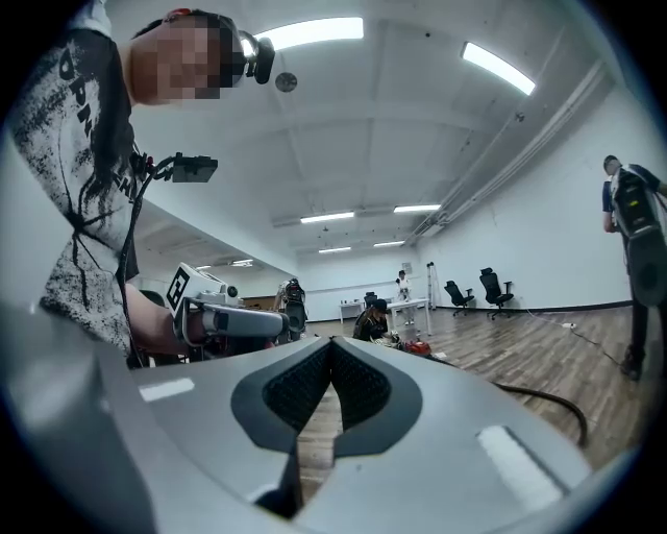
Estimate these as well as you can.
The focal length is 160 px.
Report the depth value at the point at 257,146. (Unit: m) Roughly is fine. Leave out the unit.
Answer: 2.34
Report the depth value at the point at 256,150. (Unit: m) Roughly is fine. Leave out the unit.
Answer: 2.42
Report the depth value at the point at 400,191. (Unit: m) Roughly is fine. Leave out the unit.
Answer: 3.81
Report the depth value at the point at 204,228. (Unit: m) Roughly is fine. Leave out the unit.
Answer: 2.02
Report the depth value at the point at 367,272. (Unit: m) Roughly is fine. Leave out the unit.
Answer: 5.91
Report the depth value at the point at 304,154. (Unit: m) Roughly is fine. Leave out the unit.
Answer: 2.69
